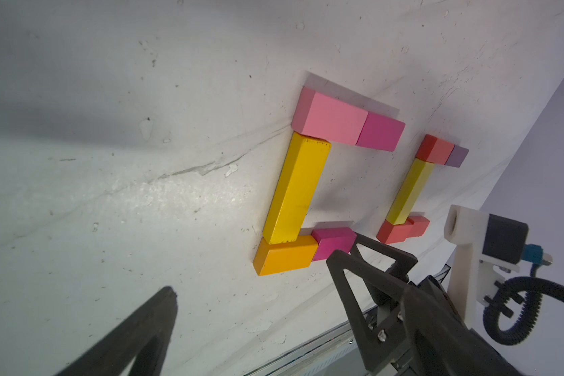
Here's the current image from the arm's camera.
> What's the sideways correction so the jaws line up with the purple block at [457, 156]?
Right by 24.2 cm
> How far must you still advance to be level with the purple block at [457, 156]?
Around 24.0 cm
